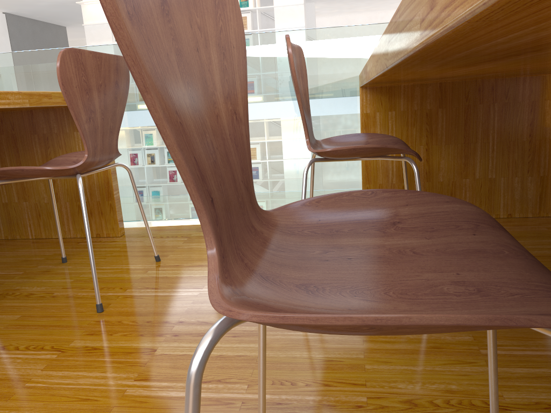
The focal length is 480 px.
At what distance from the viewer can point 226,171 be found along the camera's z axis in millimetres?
470

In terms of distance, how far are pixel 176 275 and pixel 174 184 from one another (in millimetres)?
663

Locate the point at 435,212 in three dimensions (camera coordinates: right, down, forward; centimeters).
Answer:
(20, 1, 60)

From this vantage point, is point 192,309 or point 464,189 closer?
point 192,309

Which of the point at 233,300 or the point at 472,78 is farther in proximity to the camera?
the point at 472,78

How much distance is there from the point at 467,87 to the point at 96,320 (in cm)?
155

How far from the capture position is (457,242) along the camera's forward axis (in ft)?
1.69

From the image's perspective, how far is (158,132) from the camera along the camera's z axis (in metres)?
2.06

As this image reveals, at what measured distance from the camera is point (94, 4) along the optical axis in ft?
25.6

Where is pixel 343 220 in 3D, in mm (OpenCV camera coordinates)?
(87, 18, 610)

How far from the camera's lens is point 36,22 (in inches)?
365

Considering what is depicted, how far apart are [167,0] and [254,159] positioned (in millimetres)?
1664

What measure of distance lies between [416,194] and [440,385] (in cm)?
44

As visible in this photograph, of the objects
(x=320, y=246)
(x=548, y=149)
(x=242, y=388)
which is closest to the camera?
(x=320, y=246)

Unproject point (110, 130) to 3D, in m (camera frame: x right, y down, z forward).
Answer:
(-0.49, -0.23, 1.43)

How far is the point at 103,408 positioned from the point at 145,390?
8 centimetres

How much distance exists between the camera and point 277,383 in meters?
0.92

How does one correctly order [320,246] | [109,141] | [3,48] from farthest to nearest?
[3,48], [109,141], [320,246]

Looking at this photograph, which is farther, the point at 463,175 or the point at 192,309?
the point at 463,175

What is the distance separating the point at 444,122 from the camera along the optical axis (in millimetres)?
1890

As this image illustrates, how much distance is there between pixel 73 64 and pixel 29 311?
687 mm

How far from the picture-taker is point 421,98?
6.18 feet

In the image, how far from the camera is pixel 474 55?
400 millimetres
